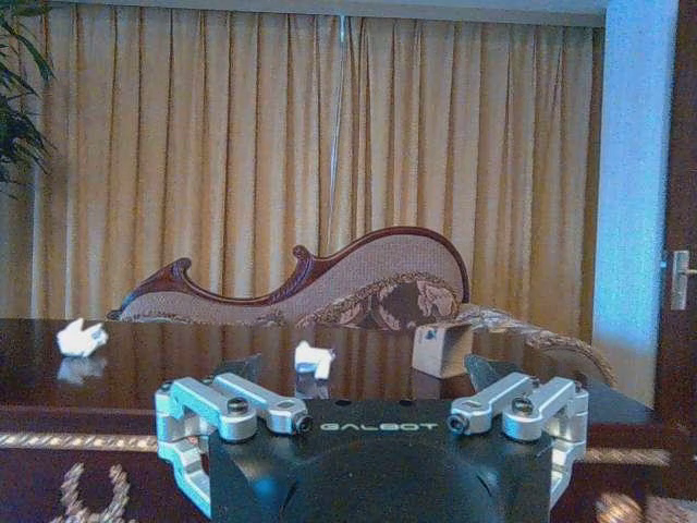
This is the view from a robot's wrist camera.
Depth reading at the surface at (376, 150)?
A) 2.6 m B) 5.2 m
A) 2.6 m

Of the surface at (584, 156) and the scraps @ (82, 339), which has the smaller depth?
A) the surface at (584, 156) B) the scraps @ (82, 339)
B) the scraps @ (82, 339)

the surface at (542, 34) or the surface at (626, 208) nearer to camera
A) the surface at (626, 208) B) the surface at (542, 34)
A) the surface at (626, 208)

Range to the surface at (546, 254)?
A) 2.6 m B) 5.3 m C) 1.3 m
A) 2.6 m

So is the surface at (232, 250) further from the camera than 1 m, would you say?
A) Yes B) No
A) Yes

